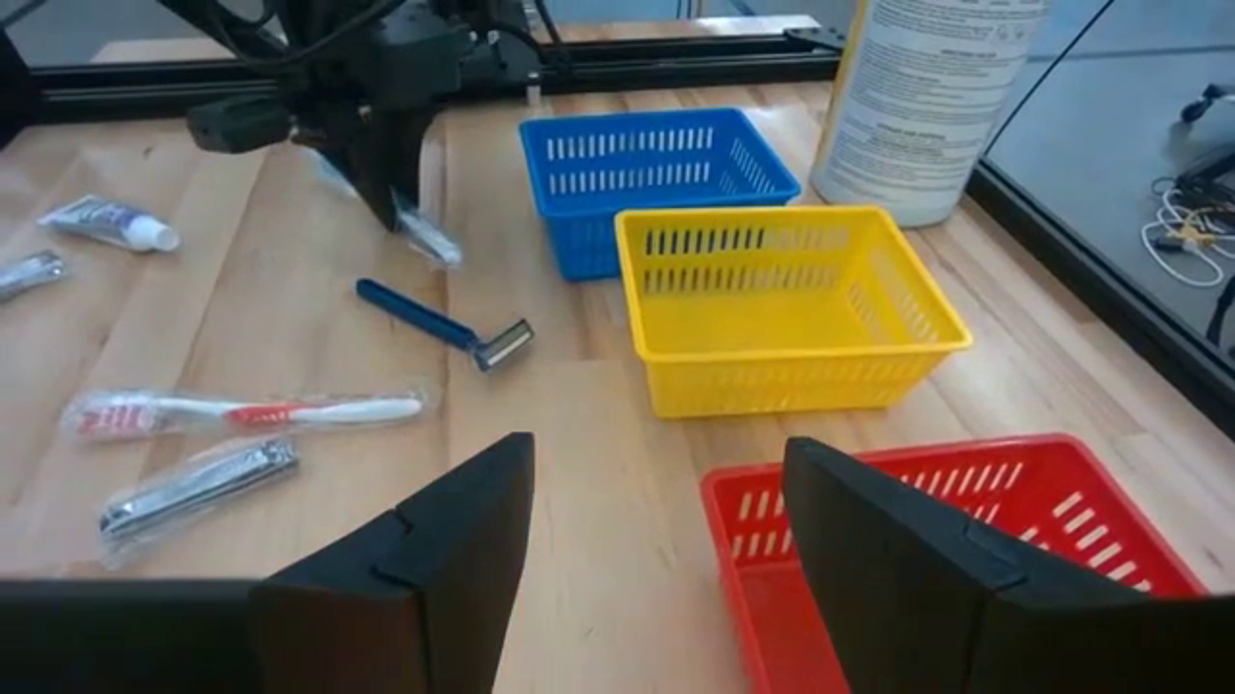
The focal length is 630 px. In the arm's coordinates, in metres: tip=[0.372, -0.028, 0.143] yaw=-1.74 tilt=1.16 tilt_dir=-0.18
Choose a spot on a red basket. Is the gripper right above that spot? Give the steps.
Red basket: pixel (776, 621)
Where the gripper would land: below the image
Error right in the image ~ 0.055 m
Error up in the image ~ 0.035 m
Image right, in the arm's axes = (cos(yaw), sin(yaw)) = (cos(-1.74), sin(-1.74)) = (-0.168, -0.986)
Image up, in the arm's axes = (-sin(yaw), cos(yaw)) = (0.986, -0.168)
Move = error right * image right + error up * image up = 0.055 * (-0.168, -0.986) + 0.035 * (0.986, -0.168) = (0.025, -0.060) m
Goal = tip + move = (0.372, -0.028) + (0.025, -0.060) = (0.397, -0.088) m
Distance to move = sqrt(0.025**2 + (-0.060)**2) = 0.065 m
Lined up (within 0.02 m)? 0.065 >= 0.02, so no
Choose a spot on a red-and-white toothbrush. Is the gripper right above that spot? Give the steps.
Red-and-white toothbrush: pixel (253, 409)
Where the gripper would land: below the image
Error right in the image ~ -0.183 m
Error up in the image ~ 0.132 m
Image right, in the arm's axes = (cos(yaw), sin(yaw)) = (cos(-1.74), sin(-1.74)) = (-0.168, -0.986)
Image up, in the arm's axes = (-sin(yaw), cos(yaw)) = (0.986, -0.168)
Move = error right * image right + error up * image up = -0.183 * (-0.168, -0.986) + 0.132 * (0.986, -0.168) = (0.161, 0.158) m
Goal = tip + move = (0.372, -0.028) + (0.161, 0.158) = (0.533, 0.130) m
Distance to move = sqrt(0.161**2 + 0.158**2) = 0.226 m
Lined up (within 0.02 m)? 0.226 >= 0.02, so no
